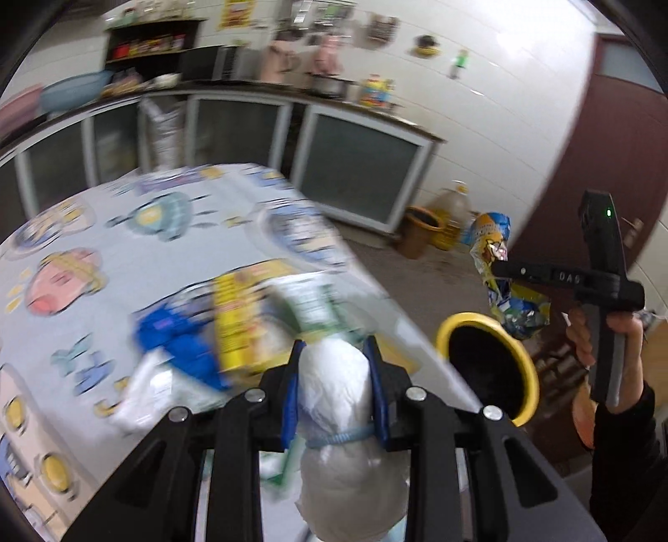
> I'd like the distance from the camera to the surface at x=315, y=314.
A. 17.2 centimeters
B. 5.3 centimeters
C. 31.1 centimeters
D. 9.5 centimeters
C. 31.1 centimeters
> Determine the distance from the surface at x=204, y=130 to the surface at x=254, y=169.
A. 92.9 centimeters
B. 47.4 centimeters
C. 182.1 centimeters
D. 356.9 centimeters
A. 92.9 centimeters
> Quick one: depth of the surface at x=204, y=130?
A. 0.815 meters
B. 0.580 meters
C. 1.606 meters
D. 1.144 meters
D. 1.144 meters
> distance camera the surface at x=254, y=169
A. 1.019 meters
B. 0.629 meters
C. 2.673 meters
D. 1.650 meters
B. 0.629 meters
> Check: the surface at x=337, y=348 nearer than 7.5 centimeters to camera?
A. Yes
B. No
B. No
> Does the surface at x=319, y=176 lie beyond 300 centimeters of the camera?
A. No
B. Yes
A. No
